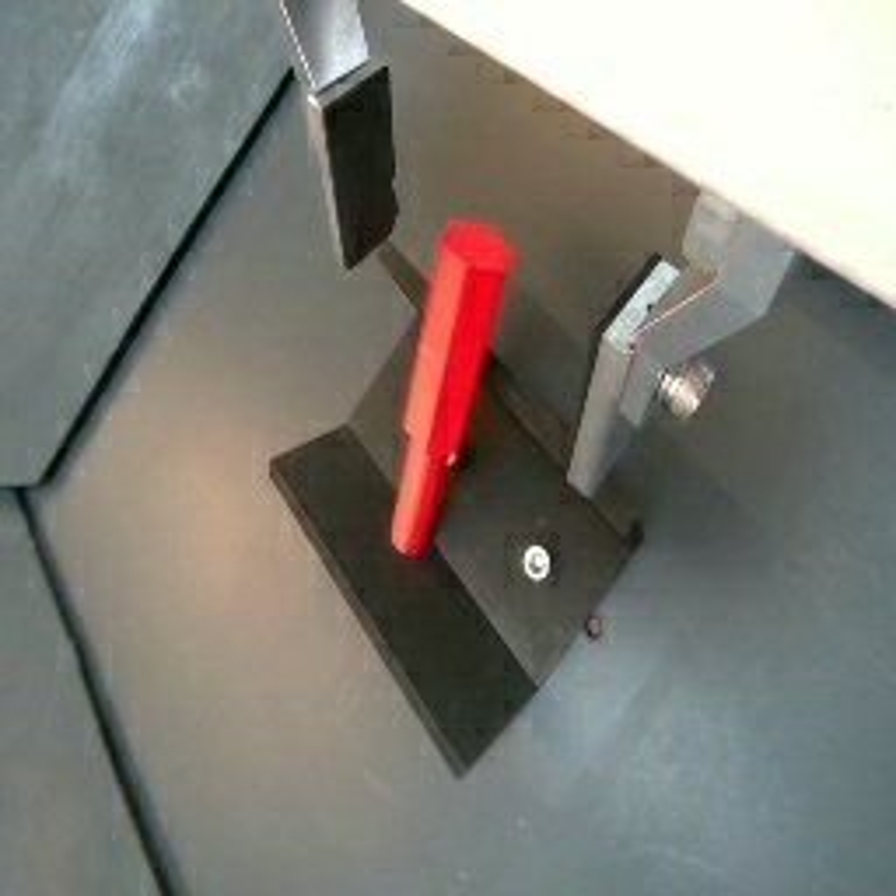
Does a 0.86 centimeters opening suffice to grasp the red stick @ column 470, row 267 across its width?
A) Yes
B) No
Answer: B)
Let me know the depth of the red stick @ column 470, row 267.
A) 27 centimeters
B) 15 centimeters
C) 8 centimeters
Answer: B)
